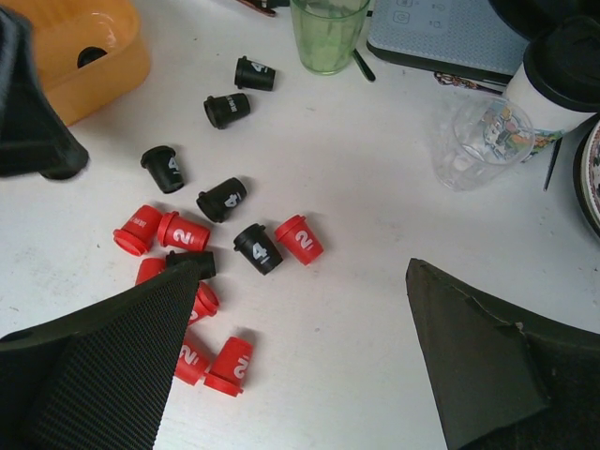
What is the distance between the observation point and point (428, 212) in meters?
0.377

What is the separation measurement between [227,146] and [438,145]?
23.1 centimetres

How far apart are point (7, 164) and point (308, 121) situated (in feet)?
0.914

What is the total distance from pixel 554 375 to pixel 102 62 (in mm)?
427

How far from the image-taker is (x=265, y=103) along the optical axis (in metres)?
0.420

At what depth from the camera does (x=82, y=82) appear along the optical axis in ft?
1.198

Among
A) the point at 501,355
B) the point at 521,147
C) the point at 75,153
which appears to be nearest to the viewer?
the point at 501,355

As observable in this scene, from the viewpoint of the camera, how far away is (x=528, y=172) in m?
0.394

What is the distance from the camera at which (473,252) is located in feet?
1.195

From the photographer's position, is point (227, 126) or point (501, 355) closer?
point (501, 355)

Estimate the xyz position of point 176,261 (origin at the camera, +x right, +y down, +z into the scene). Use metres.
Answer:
(-0.113, 0.030, 0.330)

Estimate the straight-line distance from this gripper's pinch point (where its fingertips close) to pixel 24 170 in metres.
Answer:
0.203

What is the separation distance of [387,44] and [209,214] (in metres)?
0.260

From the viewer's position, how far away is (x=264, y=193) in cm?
38.4

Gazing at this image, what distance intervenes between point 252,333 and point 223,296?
0.145 feet

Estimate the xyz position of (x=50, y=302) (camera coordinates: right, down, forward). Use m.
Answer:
(-0.241, 0.072, 0.348)

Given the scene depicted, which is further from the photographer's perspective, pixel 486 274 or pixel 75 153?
pixel 486 274

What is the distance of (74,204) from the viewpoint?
380 mm

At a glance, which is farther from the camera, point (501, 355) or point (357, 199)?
point (357, 199)

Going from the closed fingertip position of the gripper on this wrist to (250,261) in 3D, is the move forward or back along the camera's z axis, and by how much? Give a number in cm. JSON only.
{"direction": "forward", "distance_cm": 19.1}

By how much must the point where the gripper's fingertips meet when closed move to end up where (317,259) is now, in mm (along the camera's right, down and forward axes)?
(20, 13, 212)

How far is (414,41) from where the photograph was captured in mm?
394

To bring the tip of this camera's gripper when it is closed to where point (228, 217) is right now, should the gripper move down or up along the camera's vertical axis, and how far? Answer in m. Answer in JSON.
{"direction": "up", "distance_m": 0.027}

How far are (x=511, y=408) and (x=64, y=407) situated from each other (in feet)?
0.290

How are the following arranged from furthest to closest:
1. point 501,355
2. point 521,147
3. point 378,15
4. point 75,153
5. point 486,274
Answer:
point 378,15 → point 486,274 → point 521,147 → point 75,153 → point 501,355

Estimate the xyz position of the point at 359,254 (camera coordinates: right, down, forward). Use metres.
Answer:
(0.056, 0.027, 0.363)

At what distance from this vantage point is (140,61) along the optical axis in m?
0.398
